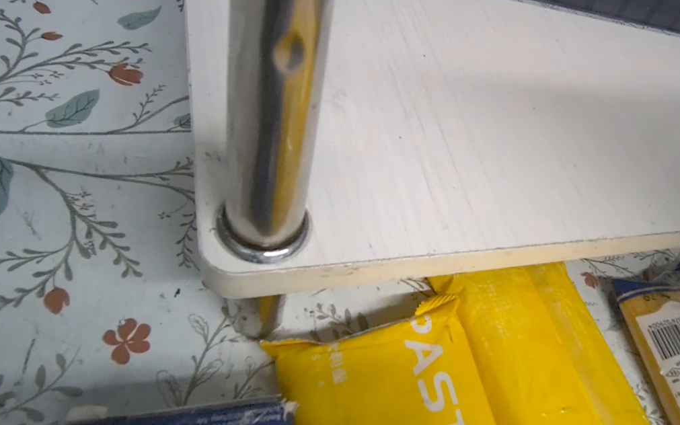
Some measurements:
more distant of point [179, 176] / point [225, 331]:
point [179, 176]
point [448, 170] observed depth:
0.200 m
point [0, 20] depth:
0.291 m
Distance (point [98, 284], point [225, 331]):
0.053 m
